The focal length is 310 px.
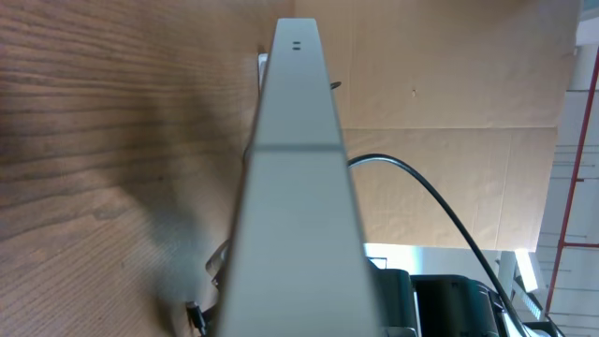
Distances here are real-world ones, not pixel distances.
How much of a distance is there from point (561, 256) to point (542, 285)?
377 mm

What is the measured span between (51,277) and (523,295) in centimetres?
408.6

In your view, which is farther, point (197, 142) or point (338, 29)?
point (338, 29)

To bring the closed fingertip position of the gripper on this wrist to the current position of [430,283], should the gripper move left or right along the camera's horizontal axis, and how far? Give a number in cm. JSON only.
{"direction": "right", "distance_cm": 10.6}

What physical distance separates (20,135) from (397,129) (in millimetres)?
931

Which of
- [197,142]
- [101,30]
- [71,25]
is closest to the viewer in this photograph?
[71,25]

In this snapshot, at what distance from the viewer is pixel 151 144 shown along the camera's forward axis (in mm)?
253

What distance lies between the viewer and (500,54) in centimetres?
86.3

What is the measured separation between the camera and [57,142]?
0.170 m

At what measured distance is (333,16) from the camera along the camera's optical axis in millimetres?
923

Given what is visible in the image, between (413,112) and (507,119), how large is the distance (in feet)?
0.903

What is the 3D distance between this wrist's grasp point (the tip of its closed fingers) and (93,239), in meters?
0.167

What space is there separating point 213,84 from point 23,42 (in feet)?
0.753

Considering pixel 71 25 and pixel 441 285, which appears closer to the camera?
pixel 71 25

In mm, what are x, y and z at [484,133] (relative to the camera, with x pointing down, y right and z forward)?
(-109, 557, 926)

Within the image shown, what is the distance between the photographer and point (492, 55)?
86.7 cm

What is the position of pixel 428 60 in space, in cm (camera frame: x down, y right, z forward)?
(-32.4, 37.4, 90.1)

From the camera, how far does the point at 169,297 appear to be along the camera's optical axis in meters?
0.282

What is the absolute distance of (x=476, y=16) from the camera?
2.795 feet

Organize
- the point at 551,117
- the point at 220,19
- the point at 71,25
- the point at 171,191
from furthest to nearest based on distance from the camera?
the point at 551,117, the point at 220,19, the point at 171,191, the point at 71,25

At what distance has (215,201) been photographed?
0.383 m

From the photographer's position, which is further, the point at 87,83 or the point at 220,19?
the point at 220,19

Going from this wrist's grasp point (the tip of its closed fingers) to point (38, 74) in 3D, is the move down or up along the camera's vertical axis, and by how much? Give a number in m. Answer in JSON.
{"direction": "up", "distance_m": 0.084}

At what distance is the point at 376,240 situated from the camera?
3.489ft

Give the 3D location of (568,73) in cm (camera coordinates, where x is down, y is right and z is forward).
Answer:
(-26.7, 74.3, 84.1)

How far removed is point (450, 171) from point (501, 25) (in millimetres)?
439

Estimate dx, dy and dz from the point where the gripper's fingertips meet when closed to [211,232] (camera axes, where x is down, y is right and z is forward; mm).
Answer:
(44, -111, 276)
